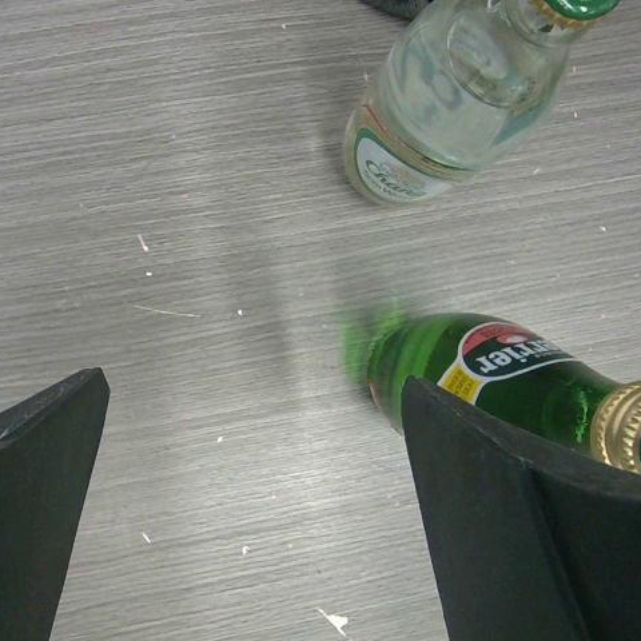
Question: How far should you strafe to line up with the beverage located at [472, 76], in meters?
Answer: About 0.069m to the right.

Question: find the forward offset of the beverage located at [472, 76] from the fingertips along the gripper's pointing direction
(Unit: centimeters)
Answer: Around 8.3cm forward.

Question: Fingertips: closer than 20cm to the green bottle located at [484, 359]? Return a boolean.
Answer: True

